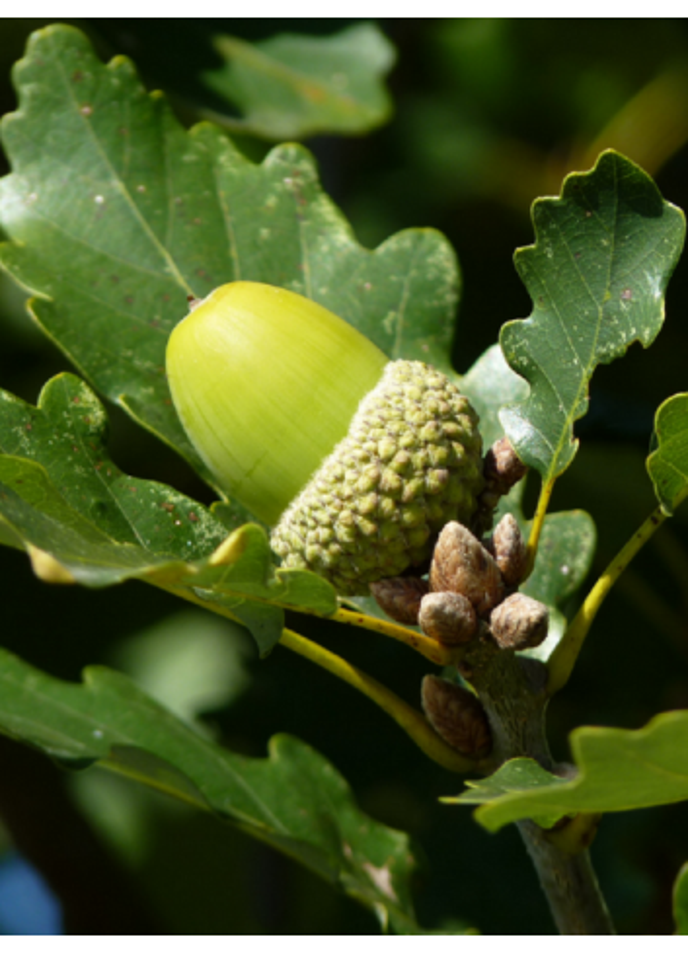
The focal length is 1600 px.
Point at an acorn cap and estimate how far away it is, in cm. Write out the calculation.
Position in the image: (388, 482)
Edge pixels: (320, 573), (457, 388)
Size in the image = √((457 − 320)² + (573 − 388)²) = 230 px
Physical size ≈ 1.9 cm
Depth = focal length × physical size / size in the image = 1600 × 1.9 / 230 = 13.2 cm
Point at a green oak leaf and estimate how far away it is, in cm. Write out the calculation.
Position in the image: (587, 301)
Edge pixels: (529, 464), (630, 164)
Size in the image = √((630 − 529)² + (464 − 164)²) = 317 px
Physical size ≈ 2.7 cm
Depth = focal length × physical size / size in the image = 1600 × 2.7 / 317 = 13.6 cm
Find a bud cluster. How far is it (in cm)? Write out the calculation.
Position in the image: (472, 603)
Edge pixels: (449, 743), (499, 443)
Size in the image = √((499 − 449)² + (743 − 443)²) = 304 px
Physical size ≈ 2.4 cm
Depth = focal length × physical size / size in the image = 1600 × 2.4 / 304 = 12.6 cm
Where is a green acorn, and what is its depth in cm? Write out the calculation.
Position in the image: (285, 435)
Edge pixels: (188, 318), (437, 529)
Size in the image = √((437 − 188)² + (529 − 318)²) = 326 px
Physical size ≈ 2.7 cm
Depth = focal length × physical size / size in the image = 1600 × 2.7 / 326 = 13.3 cm
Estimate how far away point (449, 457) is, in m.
0.133
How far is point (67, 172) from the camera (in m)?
0.160
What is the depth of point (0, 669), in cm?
15.8
